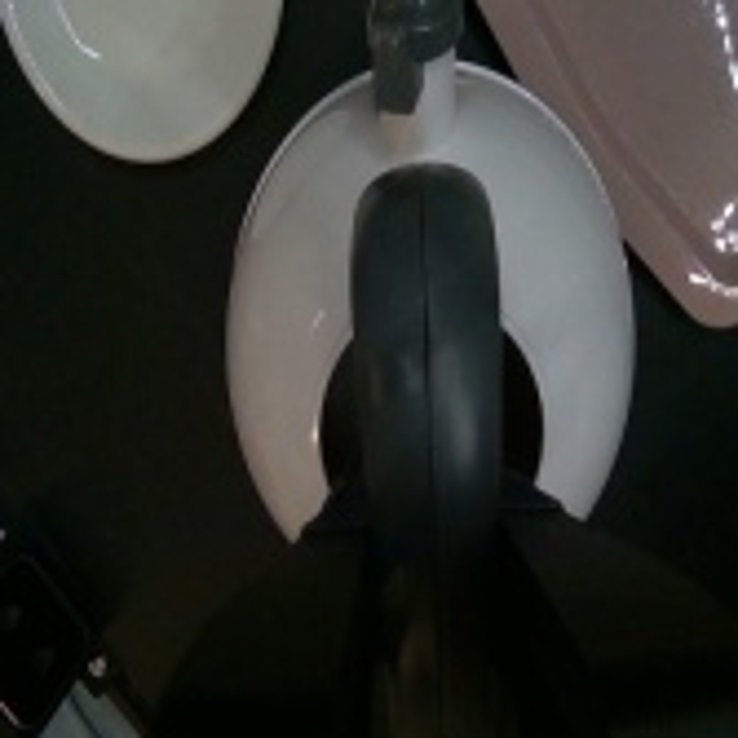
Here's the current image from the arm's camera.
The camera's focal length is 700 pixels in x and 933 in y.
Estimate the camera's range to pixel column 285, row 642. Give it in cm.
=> 8
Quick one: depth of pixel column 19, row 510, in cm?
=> 31
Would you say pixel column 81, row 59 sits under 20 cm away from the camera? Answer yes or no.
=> No.
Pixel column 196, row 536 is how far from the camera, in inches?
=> 12
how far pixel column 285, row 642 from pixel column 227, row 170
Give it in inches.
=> 9
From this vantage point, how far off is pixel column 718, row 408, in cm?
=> 28
